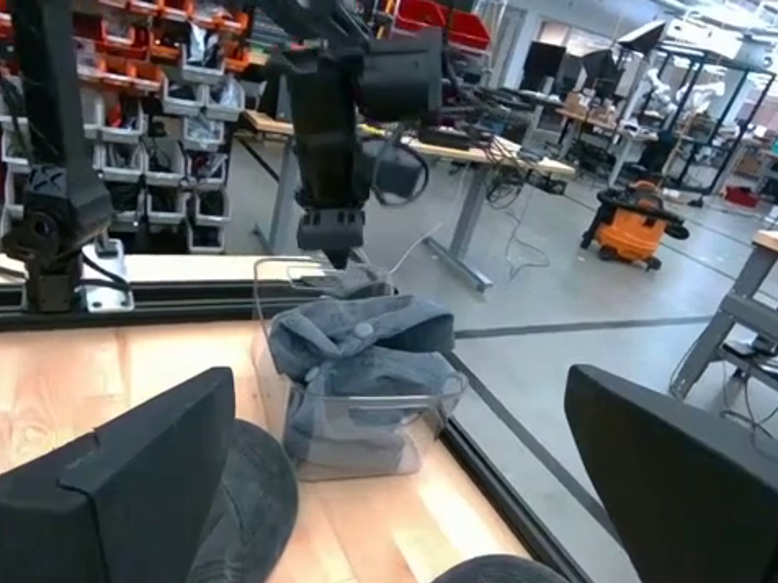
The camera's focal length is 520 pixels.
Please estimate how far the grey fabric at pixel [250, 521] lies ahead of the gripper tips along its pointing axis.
20.3 centimeters
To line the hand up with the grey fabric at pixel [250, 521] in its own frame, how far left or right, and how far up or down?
Left: 8.1 centimeters, down: 23.5 centimeters
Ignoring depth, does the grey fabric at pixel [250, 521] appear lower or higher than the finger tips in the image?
Lower
